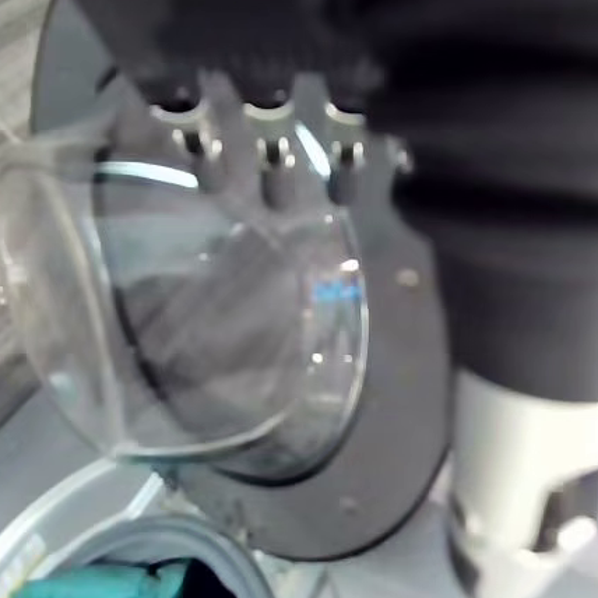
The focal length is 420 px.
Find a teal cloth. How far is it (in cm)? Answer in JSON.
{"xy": [91, 593], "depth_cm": 40.0}
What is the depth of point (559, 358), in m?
0.061
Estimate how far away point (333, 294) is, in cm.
21.9
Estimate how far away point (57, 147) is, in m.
0.233
